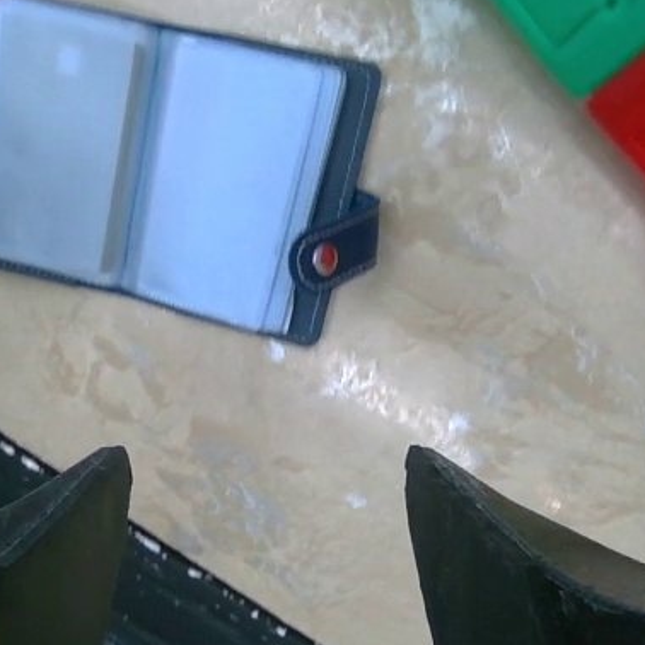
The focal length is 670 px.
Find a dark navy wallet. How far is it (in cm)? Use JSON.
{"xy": [168, 166], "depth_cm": 24.6}
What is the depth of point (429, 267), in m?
0.24
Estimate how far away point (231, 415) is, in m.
0.28
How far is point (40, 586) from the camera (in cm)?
9.4
